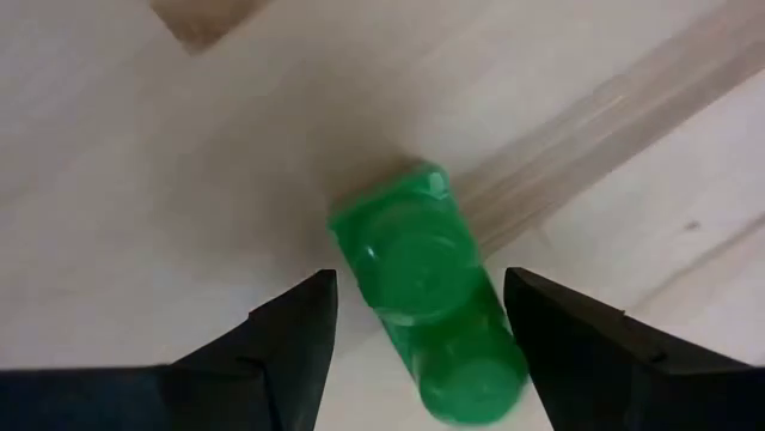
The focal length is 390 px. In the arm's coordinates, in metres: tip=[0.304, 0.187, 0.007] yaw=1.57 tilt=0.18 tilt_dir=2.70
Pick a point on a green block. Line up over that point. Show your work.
Green block: pixel (427, 287)
Going straight down, the gripper lands at: (423, 282)
Offset right in the image ≈ -0.002 m
Offset up in the image ≈ 0.006 m
Image right, in the arm's axes = (cos(yaw), sin(yaw)) = (cos(1.57), sin(1.57)) = (0.001, 1.000)
Image up, in the arm's axes = (-sin(yaw), cos(yaw)) = (-1.000, 0.001)
Move = offset right × image right + offset up × image up = -0.002 × (0.001, 1.000) + 0.006 × (-1.000, 0.001) = (-0.006, -0.002) m
Goal = tip + move = (0.304, 0.187) + (-0.006, -0.002) = (0.298, 0.185) m
Distance to move = √((-0.006)² + (-0.002)²) = 0.006 m
Lined up before the move (within 0.02 m)? 0.006 < 0.02, so yes
